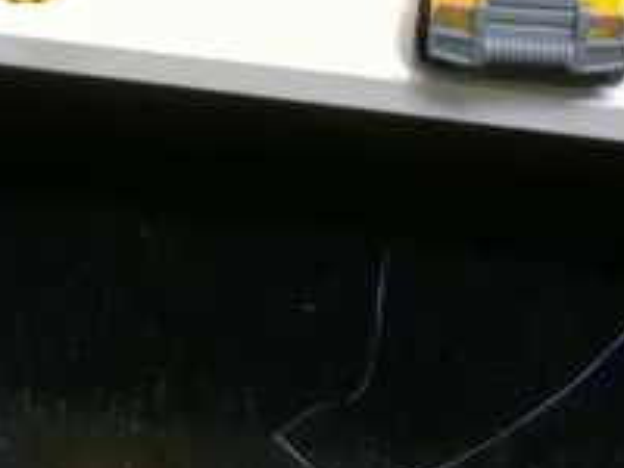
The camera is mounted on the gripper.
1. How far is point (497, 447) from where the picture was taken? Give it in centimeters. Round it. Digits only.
31
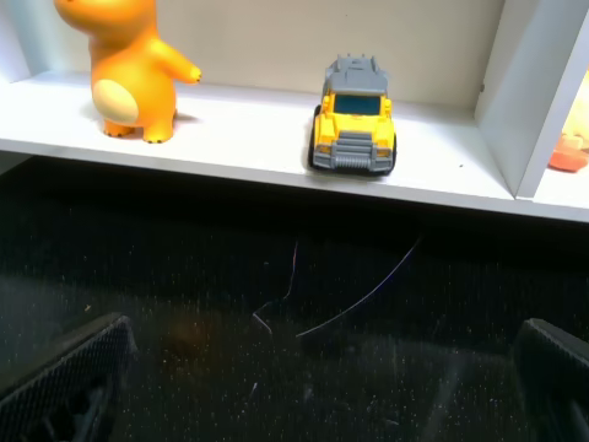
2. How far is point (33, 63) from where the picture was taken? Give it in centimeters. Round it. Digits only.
49
